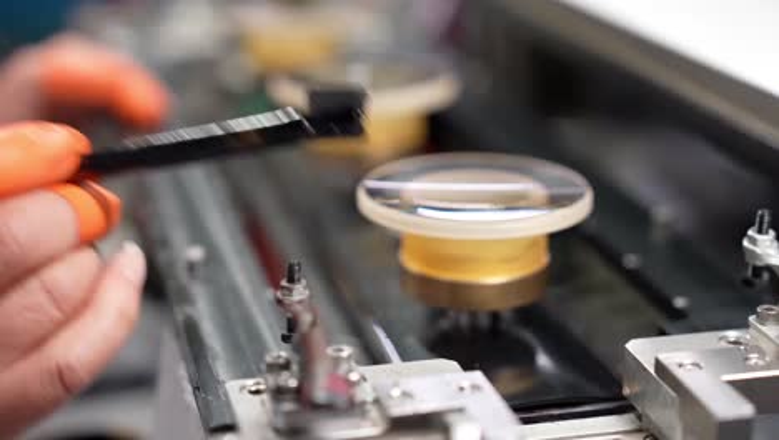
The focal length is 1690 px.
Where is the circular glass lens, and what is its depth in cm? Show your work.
Position in the image: (475, 195)
Edges: (358, 195), (591, 197)
Apparent size = √((591 − 358)² + (197 − 195)²) = 233 px
Real size ≈ 6.5 cm
Depth = focal length × real size / apparent size = 1690 × 6.5 / 233 = 47.1 cm
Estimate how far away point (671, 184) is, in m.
0.575
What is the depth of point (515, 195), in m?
0.470
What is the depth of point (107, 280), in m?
0.458
